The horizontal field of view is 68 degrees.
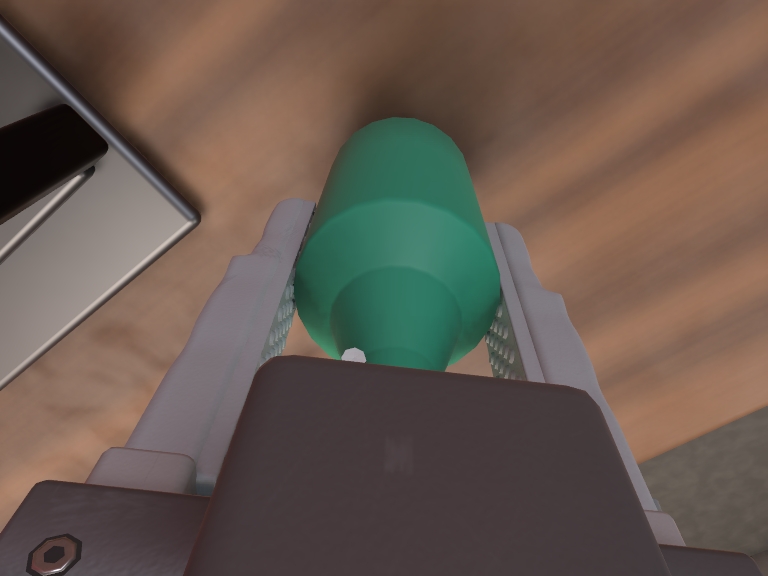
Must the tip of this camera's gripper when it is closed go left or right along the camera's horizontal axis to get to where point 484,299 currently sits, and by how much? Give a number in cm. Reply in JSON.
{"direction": "right", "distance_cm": 1.8}

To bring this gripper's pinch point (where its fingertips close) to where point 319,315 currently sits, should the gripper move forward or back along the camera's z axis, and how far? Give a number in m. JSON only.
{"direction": "back", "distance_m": 0.045}

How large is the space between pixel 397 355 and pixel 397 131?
8.9 cm

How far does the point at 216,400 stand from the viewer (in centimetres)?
8.9

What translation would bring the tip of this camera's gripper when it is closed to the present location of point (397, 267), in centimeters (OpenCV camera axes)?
(-0.1, 1.1, -5.5)

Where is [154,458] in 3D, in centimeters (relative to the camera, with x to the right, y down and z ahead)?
(-3.0, 2.3, 7.5)

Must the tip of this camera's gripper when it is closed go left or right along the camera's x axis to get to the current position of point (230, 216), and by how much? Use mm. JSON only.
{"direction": "left", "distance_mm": 61}

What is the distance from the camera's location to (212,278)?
22.7cm

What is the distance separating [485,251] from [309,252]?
38mm

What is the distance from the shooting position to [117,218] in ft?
0.677

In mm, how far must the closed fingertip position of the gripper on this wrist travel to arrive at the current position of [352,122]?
51

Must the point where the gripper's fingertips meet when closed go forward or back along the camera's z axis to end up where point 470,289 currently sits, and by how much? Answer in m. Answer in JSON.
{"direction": "back", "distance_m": 0.048}

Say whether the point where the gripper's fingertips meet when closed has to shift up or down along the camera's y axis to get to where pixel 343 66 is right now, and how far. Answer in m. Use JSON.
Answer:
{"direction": "up", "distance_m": 0.057}

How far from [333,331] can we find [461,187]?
0.169 feet

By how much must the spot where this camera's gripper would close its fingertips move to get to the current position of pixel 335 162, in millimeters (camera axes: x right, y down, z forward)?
(-18, -23, 4)

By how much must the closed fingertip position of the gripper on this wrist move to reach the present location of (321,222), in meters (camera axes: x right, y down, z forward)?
(-0.017, 0.001, -0.043)

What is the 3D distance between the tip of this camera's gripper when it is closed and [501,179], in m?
0.057

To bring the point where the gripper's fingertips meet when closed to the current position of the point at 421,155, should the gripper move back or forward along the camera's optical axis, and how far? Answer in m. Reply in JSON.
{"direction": "back", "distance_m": 0.020}

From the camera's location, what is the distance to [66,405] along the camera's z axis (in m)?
0.263

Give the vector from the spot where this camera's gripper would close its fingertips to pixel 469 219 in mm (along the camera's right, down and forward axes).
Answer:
(15, 0, -44)
